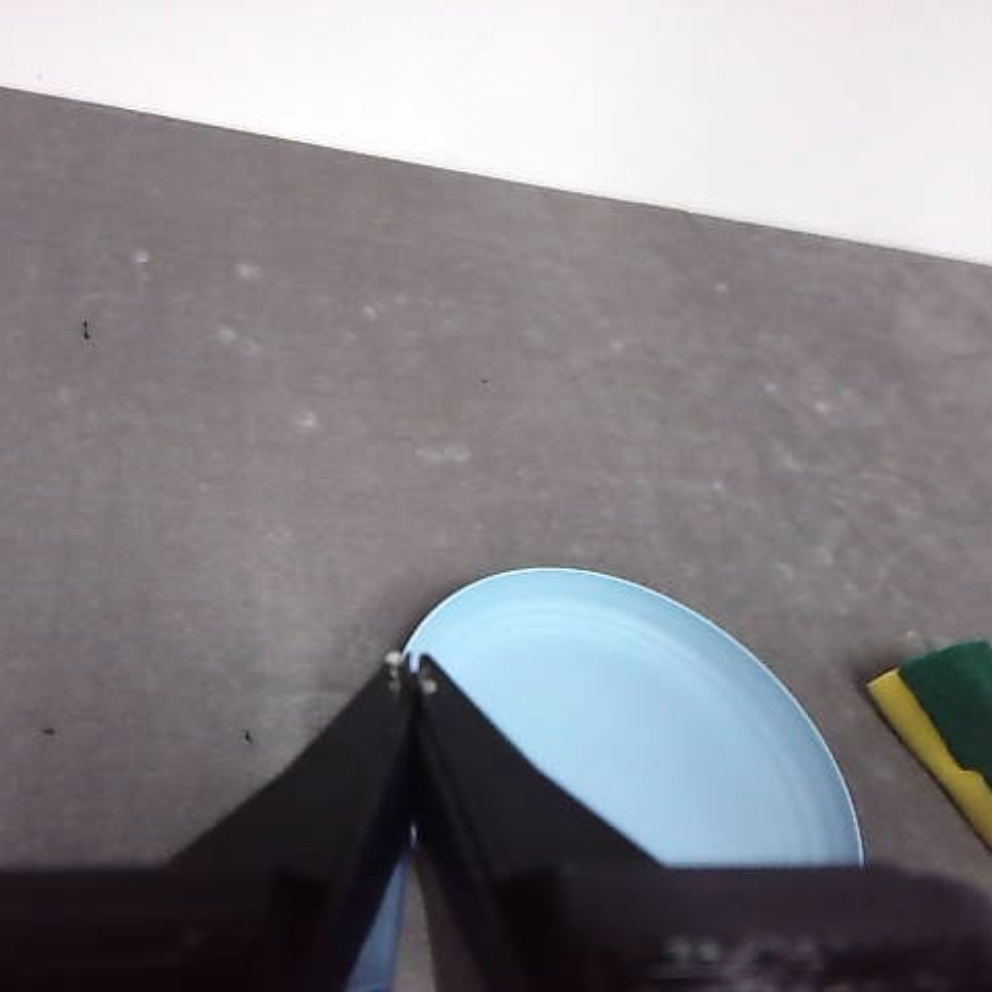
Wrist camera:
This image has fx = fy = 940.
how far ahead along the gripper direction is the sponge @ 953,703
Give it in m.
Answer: 0.259
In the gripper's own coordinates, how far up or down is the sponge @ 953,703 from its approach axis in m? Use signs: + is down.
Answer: 0.169
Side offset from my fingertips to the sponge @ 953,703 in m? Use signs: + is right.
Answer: 0.250
